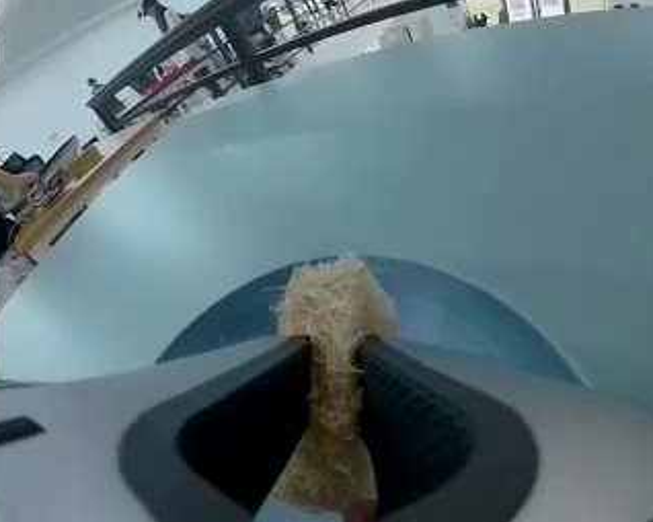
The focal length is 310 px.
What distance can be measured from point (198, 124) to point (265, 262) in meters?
0.591

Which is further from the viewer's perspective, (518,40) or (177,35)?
(177,35)

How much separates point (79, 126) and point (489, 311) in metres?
6.378

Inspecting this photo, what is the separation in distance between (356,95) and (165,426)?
0.442m

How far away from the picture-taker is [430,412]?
76 mm

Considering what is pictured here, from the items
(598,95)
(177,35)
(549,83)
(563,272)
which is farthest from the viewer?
(177,35)

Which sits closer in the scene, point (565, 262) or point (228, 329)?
point (565, 262)

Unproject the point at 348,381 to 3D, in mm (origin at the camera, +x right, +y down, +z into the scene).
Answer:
(7, 43, 111)

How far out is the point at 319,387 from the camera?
0.112 meters

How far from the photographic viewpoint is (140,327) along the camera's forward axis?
11.11 inches

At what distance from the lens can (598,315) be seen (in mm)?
129

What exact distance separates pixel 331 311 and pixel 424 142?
0.728 feet

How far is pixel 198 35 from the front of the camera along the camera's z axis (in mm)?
862

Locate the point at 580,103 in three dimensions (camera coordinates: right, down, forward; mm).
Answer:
(233, -129, 203)

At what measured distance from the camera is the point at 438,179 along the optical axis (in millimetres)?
234

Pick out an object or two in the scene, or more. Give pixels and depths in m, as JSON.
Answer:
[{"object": "plate", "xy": [481, 309], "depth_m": 0.140}, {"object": "sponge", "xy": [331, 344], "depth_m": 0.111}]

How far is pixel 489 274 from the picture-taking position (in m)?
0.172

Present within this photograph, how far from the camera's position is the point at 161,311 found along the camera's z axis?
0.936 ft
